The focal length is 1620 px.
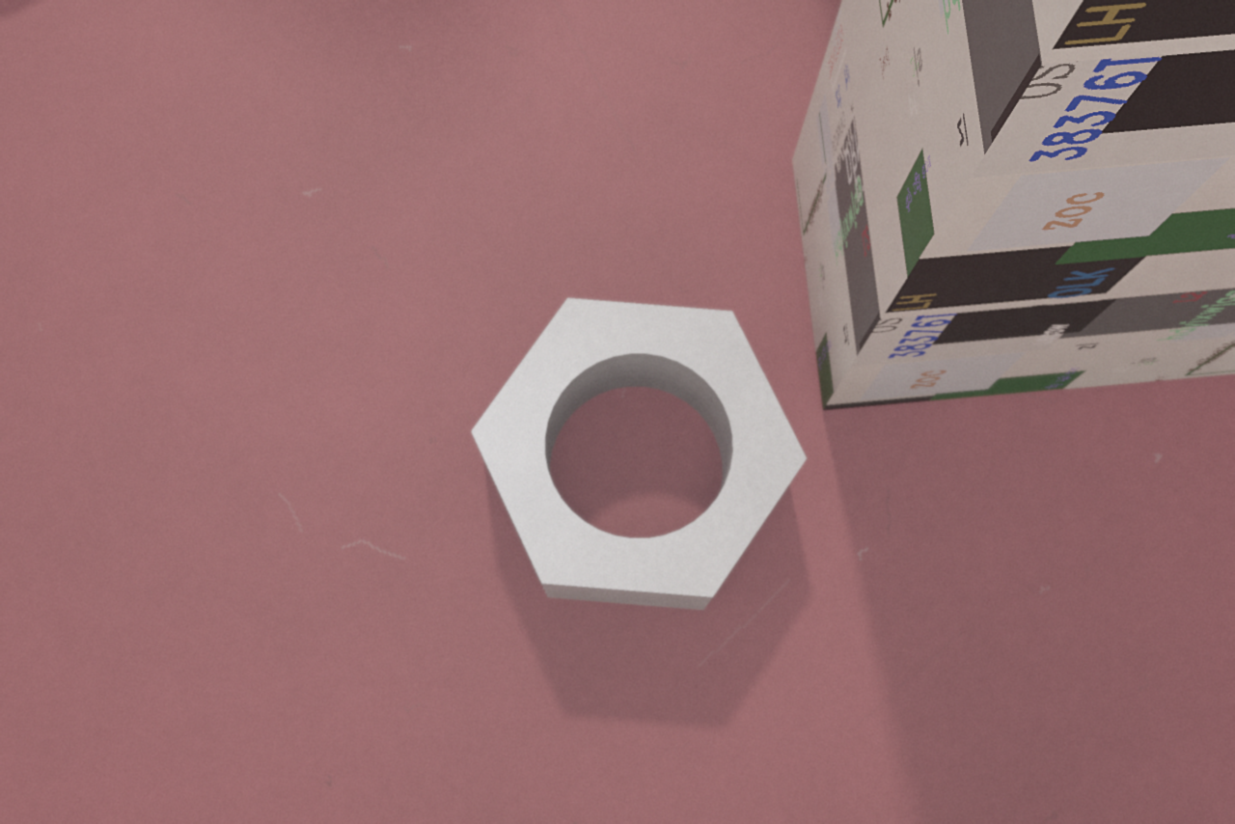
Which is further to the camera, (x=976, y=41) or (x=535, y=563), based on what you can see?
(x=535, y=563)

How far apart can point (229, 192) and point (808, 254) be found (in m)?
0.087

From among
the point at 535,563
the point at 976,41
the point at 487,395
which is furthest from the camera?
the point at 487,395

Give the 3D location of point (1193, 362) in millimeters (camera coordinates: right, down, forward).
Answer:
(80, -7, 226)

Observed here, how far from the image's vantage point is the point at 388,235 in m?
0.242

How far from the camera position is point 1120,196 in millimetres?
149

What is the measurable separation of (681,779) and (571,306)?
67 millimetres

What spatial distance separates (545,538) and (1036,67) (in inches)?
4.34

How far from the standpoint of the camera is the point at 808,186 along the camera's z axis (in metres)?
0.231

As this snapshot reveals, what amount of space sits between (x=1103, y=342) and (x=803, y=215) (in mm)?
50

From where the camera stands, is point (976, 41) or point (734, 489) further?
point (734, 489)

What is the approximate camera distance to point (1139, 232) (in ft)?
0.527

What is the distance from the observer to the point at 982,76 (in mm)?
133

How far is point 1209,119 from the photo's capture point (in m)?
0.131

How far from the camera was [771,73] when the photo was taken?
247 mm

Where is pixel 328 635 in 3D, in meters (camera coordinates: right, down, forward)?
(-0.041, 0.032, 0.229)

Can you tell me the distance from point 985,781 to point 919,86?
111 mm

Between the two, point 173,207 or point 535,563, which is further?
point 173,207

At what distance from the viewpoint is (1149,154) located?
138mm

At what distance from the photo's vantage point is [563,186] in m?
0.243

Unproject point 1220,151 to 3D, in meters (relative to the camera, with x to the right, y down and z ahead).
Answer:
(0.052, -0.022, 0.139)

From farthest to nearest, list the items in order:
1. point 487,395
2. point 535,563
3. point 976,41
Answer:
1. point 487,395
2. point 535,563
3. point 976,41

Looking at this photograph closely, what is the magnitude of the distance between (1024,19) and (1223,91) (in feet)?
0.059
